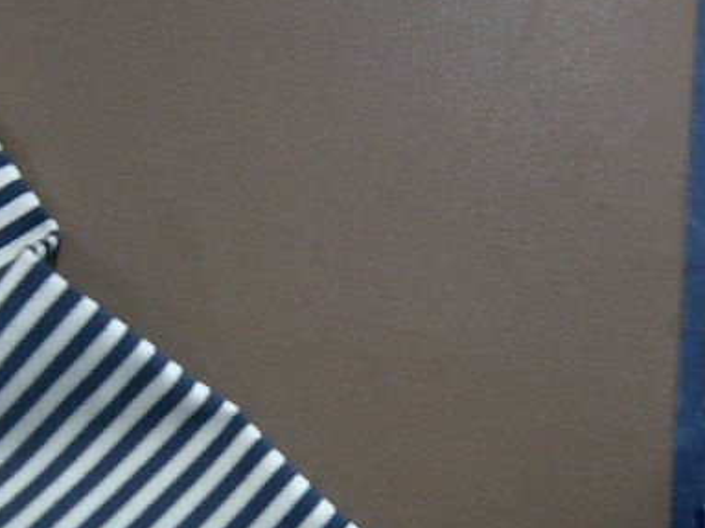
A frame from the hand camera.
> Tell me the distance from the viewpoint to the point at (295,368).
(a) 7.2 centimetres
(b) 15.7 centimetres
(b) 15.7 centimetres
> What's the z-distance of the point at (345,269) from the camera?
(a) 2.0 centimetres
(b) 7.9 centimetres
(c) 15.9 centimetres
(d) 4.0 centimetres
(c) 15.9 centimetres
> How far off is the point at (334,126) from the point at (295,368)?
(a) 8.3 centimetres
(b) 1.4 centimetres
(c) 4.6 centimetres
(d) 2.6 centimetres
(c) 4.6 centimetres
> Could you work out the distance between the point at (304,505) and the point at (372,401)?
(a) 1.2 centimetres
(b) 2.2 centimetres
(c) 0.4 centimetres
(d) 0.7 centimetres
(b) 2.2 centimetres
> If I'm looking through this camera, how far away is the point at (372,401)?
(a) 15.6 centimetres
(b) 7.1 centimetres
(a) 15.6 centimetres
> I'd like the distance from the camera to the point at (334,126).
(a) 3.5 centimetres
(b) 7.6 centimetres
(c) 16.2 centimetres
(c) 16.2 centimetres
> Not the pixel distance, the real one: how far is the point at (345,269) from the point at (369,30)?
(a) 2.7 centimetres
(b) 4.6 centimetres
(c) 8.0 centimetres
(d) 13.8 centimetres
(b) 4.6 centimetres
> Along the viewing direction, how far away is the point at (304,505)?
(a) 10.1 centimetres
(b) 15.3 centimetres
(b) 15.3 centimetres
